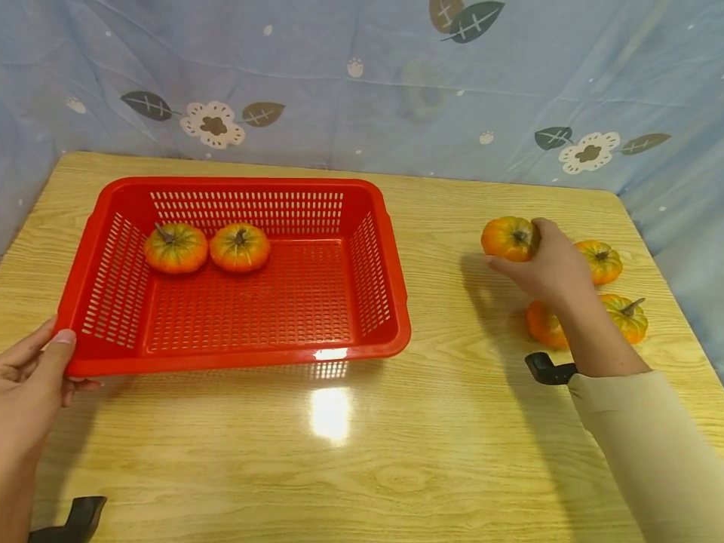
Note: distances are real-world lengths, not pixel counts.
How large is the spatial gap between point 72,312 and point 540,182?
0.744m

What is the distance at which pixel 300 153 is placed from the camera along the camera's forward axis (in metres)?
0.590

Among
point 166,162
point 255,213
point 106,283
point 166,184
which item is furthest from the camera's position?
point 166,162

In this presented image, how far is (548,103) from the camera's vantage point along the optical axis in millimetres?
530

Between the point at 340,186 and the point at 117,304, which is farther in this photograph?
the point at 340,186

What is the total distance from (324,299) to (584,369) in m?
0.306

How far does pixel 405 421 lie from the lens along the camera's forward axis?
0.424 metres

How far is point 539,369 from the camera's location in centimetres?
41.5

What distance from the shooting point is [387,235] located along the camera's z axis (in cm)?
43.5

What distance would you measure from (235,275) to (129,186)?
0.176 metres

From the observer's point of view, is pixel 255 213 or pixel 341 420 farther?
pixel 255 213

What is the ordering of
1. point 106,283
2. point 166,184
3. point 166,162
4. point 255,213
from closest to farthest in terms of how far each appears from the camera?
point 106,283, point 166,184, point 255,213, point 166,162

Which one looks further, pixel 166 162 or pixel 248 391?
pixel 166 162

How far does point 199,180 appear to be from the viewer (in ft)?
1.425

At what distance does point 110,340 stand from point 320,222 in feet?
1.048

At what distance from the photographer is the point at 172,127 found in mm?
526

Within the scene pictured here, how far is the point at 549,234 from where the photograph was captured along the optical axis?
43.2cm

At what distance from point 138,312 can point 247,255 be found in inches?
6.09

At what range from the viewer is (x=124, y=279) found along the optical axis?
0.402 m

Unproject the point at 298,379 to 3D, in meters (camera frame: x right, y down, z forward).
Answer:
(-0.079, 0.148, 0.429)

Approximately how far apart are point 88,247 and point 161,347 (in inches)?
6.01

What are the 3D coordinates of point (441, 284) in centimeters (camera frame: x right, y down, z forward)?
(11.8, 2.1, 53.6)

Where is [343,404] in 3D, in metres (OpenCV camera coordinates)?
(-0.022, 0.176, 0.421)
